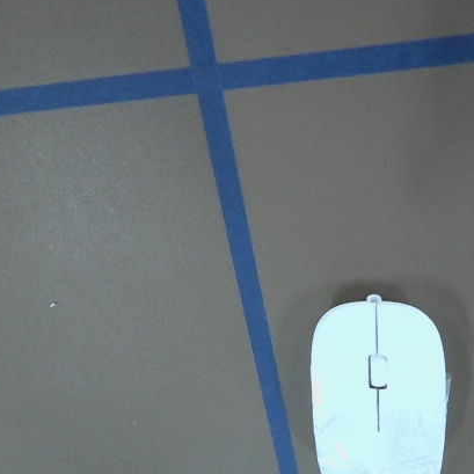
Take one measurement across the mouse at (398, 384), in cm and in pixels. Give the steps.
Physical size ≈ 5.9 cm
Edges: (311, 384), (447, 384)
Size in the image = 447 - 311 = 136 px
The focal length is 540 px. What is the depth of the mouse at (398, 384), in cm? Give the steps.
Distance from the camera = focal length · physical size / size in the image = 540 · 5.9 / 136 = 23.4 cm
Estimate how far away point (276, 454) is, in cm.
28.8
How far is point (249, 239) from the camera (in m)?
0.236
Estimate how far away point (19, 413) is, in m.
0.287
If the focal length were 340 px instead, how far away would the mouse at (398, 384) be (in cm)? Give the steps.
Distance from the camera = focal length · physical size / size in the image = 340 · 5.9 / 136 = 14.8 cm
